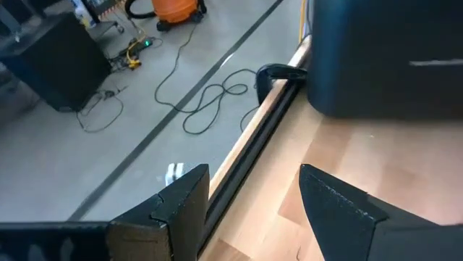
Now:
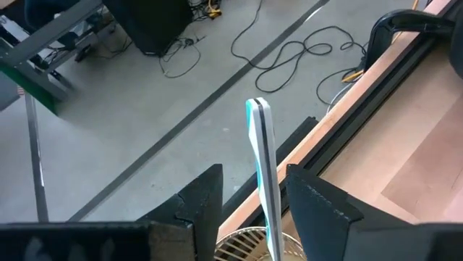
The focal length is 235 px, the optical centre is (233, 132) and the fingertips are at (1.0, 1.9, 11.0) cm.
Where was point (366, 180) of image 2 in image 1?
[265, 204]
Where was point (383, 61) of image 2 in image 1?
[266, 103]
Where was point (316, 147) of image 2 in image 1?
[223, 180]
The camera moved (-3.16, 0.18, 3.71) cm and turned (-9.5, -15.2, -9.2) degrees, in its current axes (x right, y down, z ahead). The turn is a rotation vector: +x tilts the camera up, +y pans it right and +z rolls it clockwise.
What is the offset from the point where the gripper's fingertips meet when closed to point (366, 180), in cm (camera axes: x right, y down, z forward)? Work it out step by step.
Match in image 1: (265, 204)
Lens distortion: small
With the camera's turn undone = (265, 204) rotated by (9.5, 15.2, 9.2) degrees = (320, 176)
Shift in x = 320 − 366 = -46 px
Pixels from centre = 320 − 233 = 87 px
Depth = (focal length × move right − pixels from centre × move ahead) / shift = (235 × (-3.16) − 87 × 3.71) / (-46) = (-742.6 − 322.77) / (-46) = -1065.37 / (-46) = 23.2 cm
Right of the camera = (x − centre x) × depth / focal length = (366 − 233) × 23.2 / 235 = 13.1 cm
Down from the camera = (y − centre y) × depth / focal length = (180 − 132) × 23.2 / 235 = 4.7 cm
Offset = (right, down, depth) − fingertips = (13.1, 4.7, 23.2) − (1.0, 1.9, 11.0) = (12.1, 2.8, 12.2) cm
Between the fingers? no
